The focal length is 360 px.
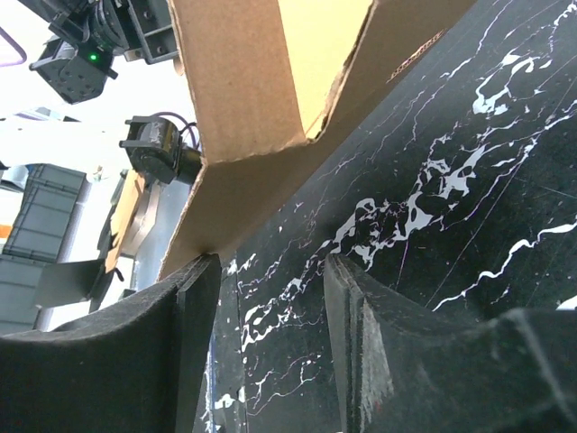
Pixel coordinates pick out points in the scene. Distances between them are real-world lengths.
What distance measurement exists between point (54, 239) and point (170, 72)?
85.33 inches

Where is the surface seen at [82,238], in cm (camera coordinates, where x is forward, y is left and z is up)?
(250.9, 147.4, -13.4)

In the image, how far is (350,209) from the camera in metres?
0.301

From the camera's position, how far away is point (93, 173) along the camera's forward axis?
145.3 centimetres

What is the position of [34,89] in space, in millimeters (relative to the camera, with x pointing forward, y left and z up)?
(427, 310, 158)

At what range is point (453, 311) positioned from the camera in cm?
20.1

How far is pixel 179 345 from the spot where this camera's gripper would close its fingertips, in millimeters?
65

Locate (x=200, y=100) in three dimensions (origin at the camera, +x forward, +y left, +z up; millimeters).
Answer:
(91, 23, 31)

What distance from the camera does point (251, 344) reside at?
368mm

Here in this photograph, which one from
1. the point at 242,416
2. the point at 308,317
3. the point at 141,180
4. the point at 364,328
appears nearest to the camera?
the point at 364,328

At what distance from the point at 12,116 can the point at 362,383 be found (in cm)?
63.2

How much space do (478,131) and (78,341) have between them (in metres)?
0.239

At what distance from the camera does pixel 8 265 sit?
2202mm

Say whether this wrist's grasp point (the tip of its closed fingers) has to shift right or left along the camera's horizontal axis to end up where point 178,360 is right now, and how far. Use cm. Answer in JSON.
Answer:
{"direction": "left", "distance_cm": 1.9}

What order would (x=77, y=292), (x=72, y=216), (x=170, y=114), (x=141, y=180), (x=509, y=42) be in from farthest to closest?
(x=72, y=216)
(x=77, y=292)
(x=141, y=180)
(x=170, y=114)
(x=509, y=42)

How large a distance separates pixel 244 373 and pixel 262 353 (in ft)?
0.120

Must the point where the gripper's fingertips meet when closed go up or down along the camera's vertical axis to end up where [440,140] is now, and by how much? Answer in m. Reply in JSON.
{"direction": "up", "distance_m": 0.072}

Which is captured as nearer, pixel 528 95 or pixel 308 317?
pixel 528 95

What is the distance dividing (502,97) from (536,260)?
103 mm

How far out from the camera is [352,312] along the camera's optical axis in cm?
8.9

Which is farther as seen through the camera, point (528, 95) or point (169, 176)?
point (169, 176)

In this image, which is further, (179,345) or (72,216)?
(72,216)

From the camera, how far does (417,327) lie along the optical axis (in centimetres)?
6.9

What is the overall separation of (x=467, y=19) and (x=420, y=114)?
73 mm

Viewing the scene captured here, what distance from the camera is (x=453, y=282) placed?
206 millimetres

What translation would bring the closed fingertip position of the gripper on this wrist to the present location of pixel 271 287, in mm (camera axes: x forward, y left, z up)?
(218, 10, -53)

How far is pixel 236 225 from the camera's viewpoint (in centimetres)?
14.7
